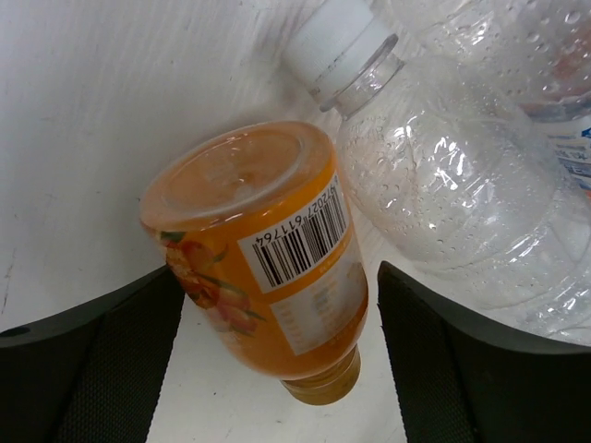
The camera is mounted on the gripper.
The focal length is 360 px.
[INFO] the bottle at x=247, y=217 measured length (centimeters): 11.4
[INFO] the bottle at x=247, y=217 width across (centimeters): 5.4
